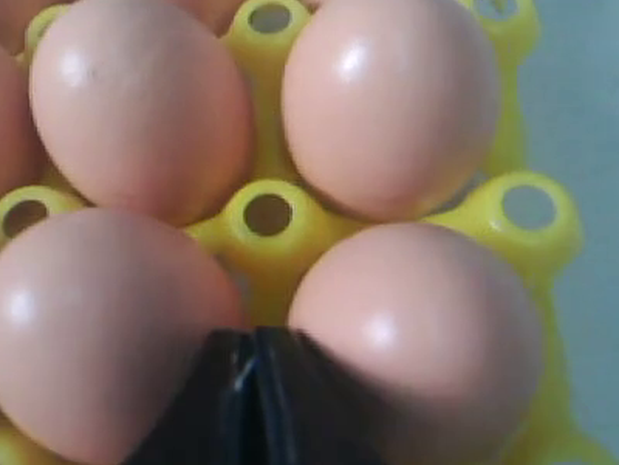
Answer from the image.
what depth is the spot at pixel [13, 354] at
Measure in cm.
10.7 centimetres, roughly.

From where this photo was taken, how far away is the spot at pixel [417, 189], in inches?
Close to 5.0 inches.

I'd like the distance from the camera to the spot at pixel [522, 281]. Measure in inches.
The camera is 4.8 inches from the spot at pixel [522, 281].

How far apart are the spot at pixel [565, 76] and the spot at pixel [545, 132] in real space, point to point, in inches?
approx 0.7 inches

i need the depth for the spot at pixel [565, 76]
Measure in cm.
It's about 20.4 centimetres away.

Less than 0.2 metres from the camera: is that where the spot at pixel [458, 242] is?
yes

